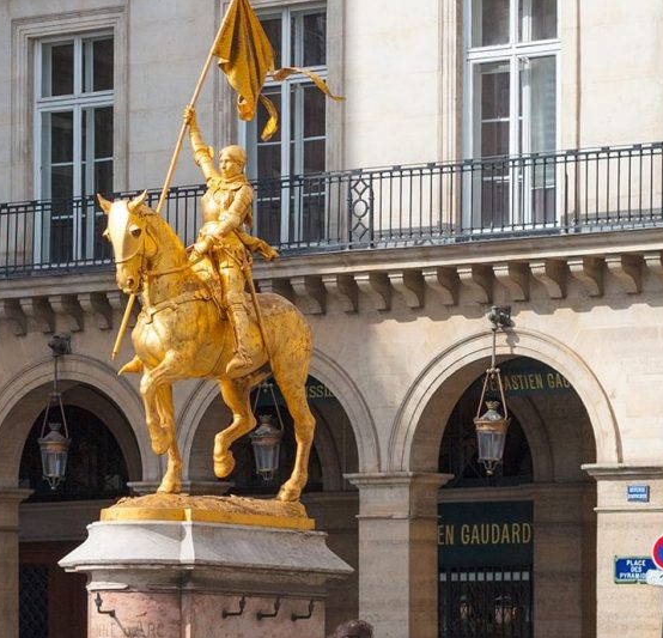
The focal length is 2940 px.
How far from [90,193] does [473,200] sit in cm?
602

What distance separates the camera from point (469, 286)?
35033mm

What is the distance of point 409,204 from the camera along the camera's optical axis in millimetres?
35709

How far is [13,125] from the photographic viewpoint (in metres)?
39.4

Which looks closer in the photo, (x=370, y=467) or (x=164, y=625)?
(x=164, y=625)

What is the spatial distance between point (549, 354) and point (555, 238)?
1.48m

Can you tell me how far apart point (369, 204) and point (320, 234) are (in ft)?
3.10

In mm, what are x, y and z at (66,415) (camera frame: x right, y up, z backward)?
(-3947, -1442, -43729)

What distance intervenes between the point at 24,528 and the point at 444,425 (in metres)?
8.99

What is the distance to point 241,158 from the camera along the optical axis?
24487 mm

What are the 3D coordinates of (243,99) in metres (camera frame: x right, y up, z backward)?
(-0.77, 1.90, -25.69)

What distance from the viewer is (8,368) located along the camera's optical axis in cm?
3898

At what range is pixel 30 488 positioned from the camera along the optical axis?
3978 centimetres

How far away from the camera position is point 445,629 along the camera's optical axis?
40152 millimetres

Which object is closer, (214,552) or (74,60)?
(214,552)

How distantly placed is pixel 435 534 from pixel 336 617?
5205 mm

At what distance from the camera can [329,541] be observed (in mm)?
41083

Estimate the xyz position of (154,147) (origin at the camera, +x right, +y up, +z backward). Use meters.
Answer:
(-2.29, 2.22, -38.28)

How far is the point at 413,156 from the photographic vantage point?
36.0 metres

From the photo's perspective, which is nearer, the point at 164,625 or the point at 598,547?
the point at 164,625

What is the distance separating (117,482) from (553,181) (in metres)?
10.5
